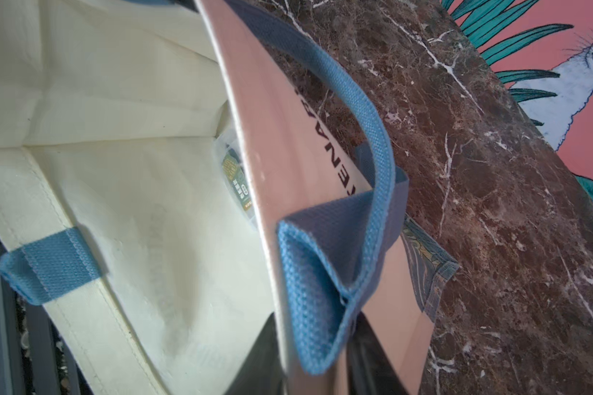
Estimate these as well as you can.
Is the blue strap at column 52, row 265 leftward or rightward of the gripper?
left
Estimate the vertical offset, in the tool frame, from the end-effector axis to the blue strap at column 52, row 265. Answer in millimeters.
38 down
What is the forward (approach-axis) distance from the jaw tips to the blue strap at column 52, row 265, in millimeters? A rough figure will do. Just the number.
66
